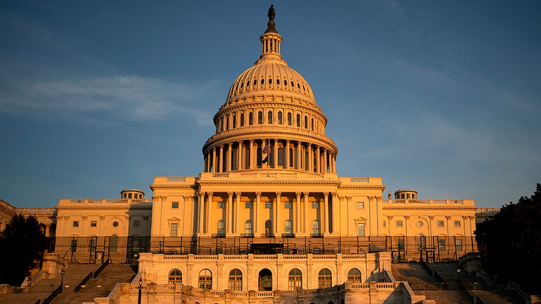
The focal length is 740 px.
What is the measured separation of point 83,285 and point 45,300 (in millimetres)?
8366

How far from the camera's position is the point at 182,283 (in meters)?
77.5

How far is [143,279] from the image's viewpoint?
79312 millimetres

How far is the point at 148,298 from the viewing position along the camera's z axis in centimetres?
6950

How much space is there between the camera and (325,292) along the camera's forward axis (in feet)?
244

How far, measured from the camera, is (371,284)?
7012 cm

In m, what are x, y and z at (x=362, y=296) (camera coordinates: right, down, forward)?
(8.71, 13.64, 70.00)

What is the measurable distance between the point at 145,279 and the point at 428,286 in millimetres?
29878

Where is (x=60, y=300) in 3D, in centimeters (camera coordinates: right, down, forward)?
(-1969, 1388, 6950)

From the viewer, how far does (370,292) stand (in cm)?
6994

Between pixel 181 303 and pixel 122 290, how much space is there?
19.8ft

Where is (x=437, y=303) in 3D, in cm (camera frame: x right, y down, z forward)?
(1526, 1384, 6762)

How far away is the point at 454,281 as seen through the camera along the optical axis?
7919 cm

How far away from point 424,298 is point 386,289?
4.96 metres

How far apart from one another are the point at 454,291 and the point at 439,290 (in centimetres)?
135

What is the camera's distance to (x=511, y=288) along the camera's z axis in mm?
73062

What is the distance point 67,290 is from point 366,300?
2970cm

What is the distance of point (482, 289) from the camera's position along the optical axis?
7512 centimetres
